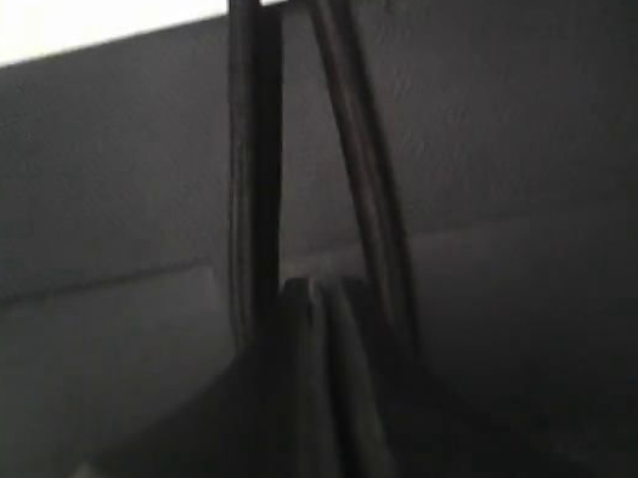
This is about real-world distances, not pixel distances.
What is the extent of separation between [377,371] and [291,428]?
19mm

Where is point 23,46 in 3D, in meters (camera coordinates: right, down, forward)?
(-0.171, -0.112, 0.346)

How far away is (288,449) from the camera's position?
0.061 meters

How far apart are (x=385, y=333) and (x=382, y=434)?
0.030 meters

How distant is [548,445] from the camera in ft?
0.416

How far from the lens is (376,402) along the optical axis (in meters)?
0.074

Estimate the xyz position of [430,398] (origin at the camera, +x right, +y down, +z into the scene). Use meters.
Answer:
(0.014, 0.019, 0.075)

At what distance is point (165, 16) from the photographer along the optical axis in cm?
32.4

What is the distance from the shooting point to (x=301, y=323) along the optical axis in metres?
0.096

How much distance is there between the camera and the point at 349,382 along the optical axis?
0.270ft

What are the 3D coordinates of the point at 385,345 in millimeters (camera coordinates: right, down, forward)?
(10, 16, 90)

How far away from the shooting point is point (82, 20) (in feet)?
1.123

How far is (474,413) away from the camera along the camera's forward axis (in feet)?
0.238

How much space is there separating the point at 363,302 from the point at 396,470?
0.049 metres

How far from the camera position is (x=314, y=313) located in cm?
10.0
